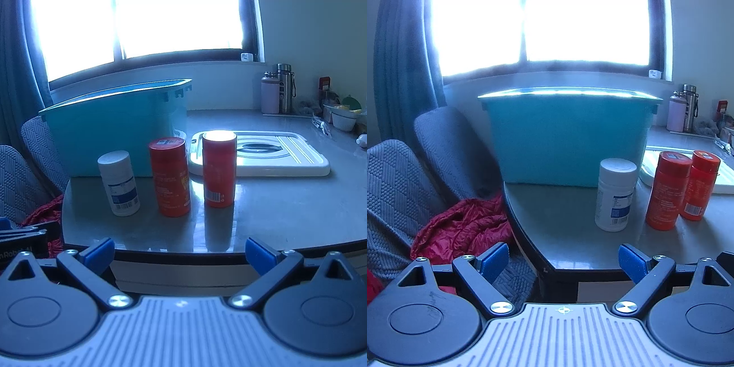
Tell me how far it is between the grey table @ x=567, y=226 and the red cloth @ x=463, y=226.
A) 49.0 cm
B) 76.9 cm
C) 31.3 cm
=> A
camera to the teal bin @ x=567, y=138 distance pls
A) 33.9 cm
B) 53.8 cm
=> A
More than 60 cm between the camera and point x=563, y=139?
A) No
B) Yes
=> A
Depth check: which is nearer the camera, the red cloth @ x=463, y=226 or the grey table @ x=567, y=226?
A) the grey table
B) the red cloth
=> A
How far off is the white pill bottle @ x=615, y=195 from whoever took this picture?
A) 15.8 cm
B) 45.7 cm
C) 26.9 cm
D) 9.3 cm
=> C
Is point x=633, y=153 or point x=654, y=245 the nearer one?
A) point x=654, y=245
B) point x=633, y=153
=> A
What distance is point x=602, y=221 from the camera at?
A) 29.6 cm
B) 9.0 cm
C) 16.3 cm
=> A
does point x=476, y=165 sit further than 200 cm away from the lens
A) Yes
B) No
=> B
